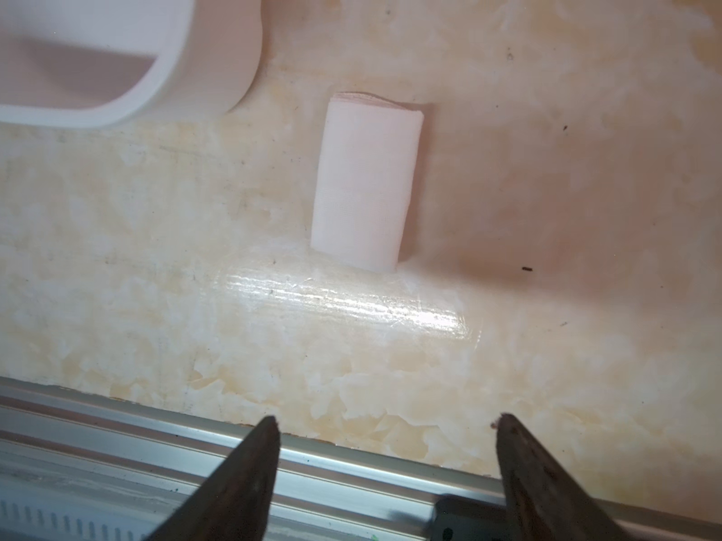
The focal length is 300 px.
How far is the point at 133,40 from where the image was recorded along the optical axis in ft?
0.536

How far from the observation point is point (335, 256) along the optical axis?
174 millimetres

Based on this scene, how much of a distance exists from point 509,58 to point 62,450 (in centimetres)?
38.6

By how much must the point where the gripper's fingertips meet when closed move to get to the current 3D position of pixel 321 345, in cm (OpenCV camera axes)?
(-3.2, -0.5, 9.4)

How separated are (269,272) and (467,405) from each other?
0.462ft

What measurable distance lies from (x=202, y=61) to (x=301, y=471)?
0.748 feet

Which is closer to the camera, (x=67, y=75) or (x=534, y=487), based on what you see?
(x=534, y=487)

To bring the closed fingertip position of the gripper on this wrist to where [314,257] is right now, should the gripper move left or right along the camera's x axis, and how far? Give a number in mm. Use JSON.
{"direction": "left", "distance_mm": 34}

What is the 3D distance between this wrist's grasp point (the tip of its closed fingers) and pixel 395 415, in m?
0.105

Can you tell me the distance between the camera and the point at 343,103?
0.495 ft

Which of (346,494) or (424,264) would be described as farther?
(346,494)

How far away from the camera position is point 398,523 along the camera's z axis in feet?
0.702

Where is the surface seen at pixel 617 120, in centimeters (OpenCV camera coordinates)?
(12.3, -6.7, 13.3)

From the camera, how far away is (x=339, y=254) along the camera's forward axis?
6.83 inches

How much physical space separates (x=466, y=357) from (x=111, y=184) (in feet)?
0.749

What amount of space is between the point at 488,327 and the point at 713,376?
124 mm

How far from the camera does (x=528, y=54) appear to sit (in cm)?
13.4

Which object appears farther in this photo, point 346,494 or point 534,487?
point 346,494

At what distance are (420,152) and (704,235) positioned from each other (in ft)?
0.482

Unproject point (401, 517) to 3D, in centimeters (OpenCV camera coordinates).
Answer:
(2.9, 15.9, 21.2)

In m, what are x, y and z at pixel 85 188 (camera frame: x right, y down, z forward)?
(-0.162, -0.046, 0.192)

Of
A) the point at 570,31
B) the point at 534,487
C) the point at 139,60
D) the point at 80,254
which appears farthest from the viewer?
the point at 80,254

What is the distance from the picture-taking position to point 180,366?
213mm

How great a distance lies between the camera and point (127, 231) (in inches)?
7.65

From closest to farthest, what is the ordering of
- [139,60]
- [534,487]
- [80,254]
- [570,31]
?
[534,487] < [570,31] < [139,60] < [80,254]

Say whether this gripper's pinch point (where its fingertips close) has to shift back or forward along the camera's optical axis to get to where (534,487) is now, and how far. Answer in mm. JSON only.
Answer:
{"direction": "back", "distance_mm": 19}

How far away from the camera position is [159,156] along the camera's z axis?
179 mm
